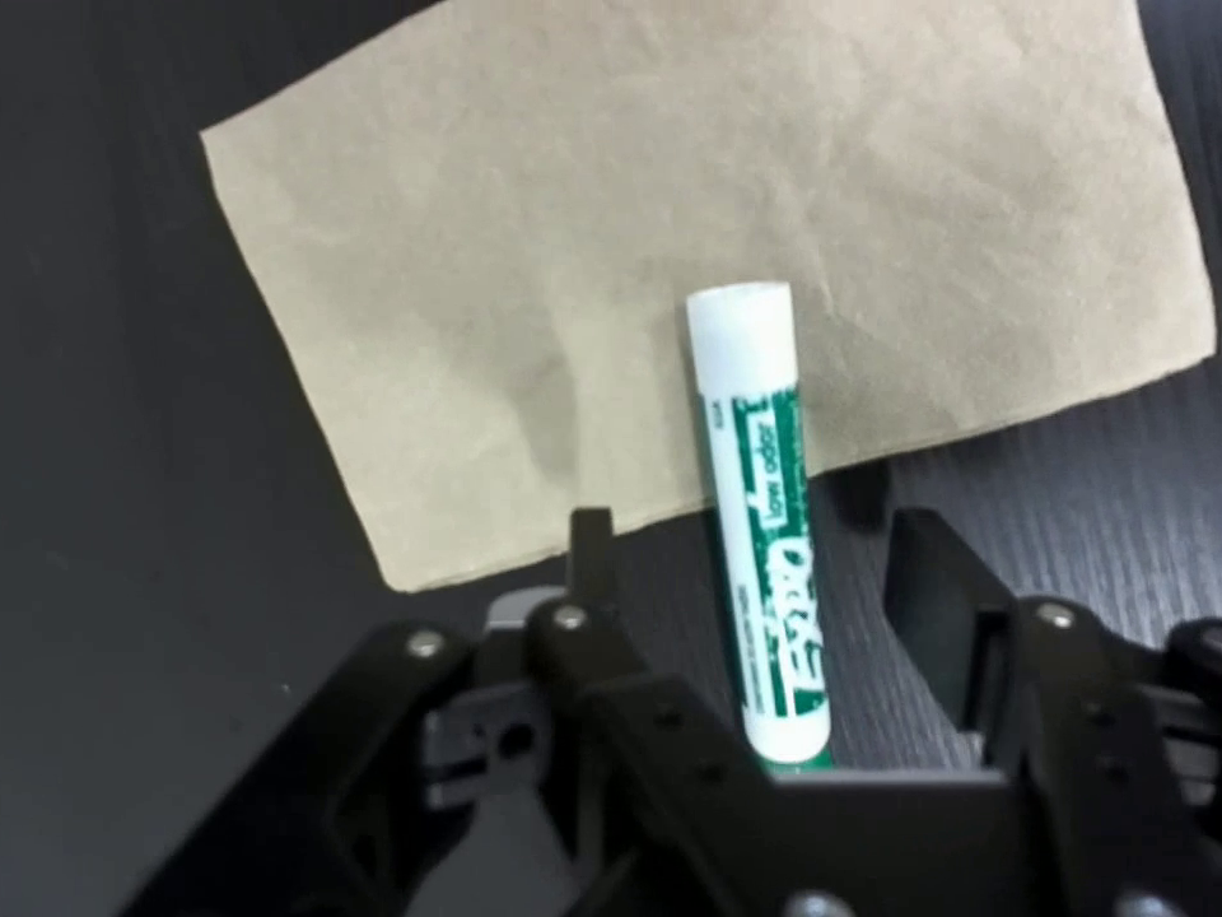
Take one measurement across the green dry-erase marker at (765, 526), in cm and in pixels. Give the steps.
True size ≈ 1.6 cm
Endpoints: (719, 531), (810, 523)
Apparent size = √((810 − 719)² + (531 − 523)²) = 91 px
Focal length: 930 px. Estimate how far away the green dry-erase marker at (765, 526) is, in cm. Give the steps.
Depth = focal length × true size / apparent size = 930 × 1.6 / 91 = 16.4 cm
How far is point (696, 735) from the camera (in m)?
0.093
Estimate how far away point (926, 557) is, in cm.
14.8
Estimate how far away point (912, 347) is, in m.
0.166
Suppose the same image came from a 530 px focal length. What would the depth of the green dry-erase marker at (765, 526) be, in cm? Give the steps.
Depth = focal length × true size / apparent size = 530 × 1.6 / 91 = 9.3 cm
